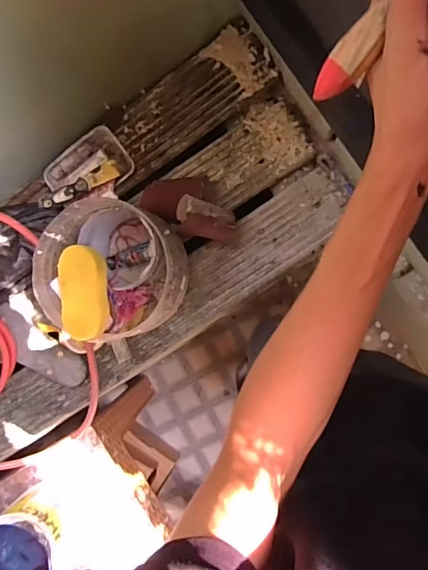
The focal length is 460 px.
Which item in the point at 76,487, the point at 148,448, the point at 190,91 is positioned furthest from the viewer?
the point at 148,448

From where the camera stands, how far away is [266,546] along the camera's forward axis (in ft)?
0.95

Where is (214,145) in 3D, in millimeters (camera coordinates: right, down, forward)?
(1, -295, 972)

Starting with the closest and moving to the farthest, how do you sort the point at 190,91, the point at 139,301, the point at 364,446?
the point at 364,446
the point at 139,301
the point at 190,91

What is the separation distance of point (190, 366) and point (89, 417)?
0.58 m

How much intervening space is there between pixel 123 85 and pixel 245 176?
30.9 centimetres

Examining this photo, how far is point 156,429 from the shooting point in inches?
61.38

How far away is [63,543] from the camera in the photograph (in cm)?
102.1

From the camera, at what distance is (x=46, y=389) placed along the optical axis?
1024 mm

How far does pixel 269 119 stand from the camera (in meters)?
0.95

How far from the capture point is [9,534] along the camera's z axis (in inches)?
39.44

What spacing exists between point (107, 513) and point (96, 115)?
88.9 centimetres

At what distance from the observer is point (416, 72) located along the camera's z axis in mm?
260

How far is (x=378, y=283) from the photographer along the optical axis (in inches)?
13.00

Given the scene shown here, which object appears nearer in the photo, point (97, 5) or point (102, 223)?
point (97, 5)

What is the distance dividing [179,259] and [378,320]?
873 millimetres

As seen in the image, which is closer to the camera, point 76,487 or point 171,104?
point 171,104

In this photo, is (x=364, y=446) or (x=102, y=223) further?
(x=102, y=223)

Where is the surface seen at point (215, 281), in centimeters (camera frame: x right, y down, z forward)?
(0.2, -0.8, 97.1)

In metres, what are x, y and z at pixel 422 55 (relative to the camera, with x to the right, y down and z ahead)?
(0.117, -0.129, 0.256)

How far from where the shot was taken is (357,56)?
11.17 inches

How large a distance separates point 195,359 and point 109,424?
453 mm

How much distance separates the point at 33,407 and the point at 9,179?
0.51 m
